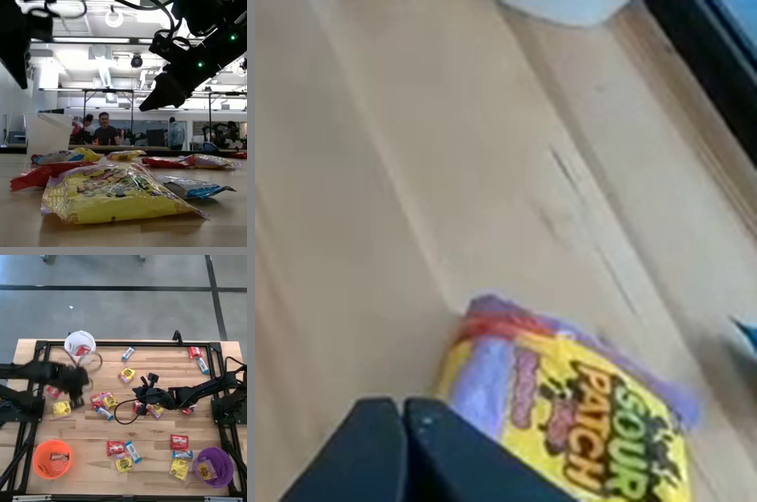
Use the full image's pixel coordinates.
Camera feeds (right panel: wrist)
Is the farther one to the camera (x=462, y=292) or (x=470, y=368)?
(x=462, y=292)

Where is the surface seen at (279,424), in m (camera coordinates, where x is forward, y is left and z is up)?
(0.223, 0.054, -0.042)

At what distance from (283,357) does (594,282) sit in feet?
0.393

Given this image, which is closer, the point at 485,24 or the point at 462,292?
the point at 462,292

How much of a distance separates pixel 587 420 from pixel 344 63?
14.5 cm

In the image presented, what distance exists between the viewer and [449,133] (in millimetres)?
326

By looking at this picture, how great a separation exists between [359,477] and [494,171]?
248 mm

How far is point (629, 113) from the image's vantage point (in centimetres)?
39.4

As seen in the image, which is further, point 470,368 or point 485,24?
point 485,24

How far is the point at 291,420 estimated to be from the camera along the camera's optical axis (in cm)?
22.5

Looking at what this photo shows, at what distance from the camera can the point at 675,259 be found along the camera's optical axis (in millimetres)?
351

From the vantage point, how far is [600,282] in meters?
0.321

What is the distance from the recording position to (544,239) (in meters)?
0.319

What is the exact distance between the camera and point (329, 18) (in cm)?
32.8

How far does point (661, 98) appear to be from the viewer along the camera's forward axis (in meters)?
0.414

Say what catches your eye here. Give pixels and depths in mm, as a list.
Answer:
- yellow candy [573, 430]: 249 mm

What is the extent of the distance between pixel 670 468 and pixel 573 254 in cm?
8.9

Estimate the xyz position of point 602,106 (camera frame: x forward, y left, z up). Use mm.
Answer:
(386, -35, 56)
